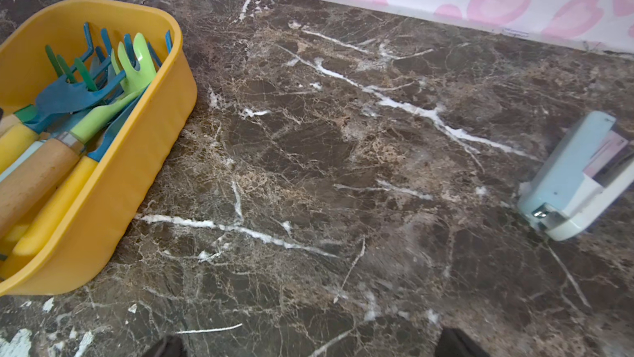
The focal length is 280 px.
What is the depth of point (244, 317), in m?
0.206
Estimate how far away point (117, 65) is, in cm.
26.6
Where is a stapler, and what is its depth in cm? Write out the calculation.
Pixel: (575, 187)
Opposite edges: (532, 224), (621, 136)
Size in the image = √((621 - 532)² + (224 - 136)²) = 125 px
Actual size ≈ 9.5 cm
Distance = focal length × actual size / size in the image = 280 × 9.5 / 125 = 21.3 cm
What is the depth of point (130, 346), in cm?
20.2
